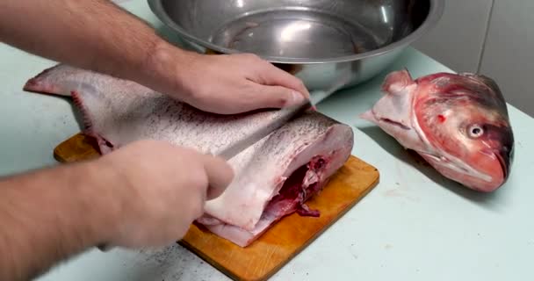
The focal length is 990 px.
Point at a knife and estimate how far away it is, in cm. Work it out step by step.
Pixel: (273, 126)
Endpoints: (97, 247), (350, 73)
Size in the image = √((350 - 97)² + (247 - 73)²) = 307 px
Real size ≈ 34.4 cm
Distance = focal length · real size / size in the image = 990 · 34.4 / 307 = 110.9 cm
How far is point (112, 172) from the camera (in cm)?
87.7
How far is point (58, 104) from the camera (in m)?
1.246
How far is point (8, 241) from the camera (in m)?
0.801
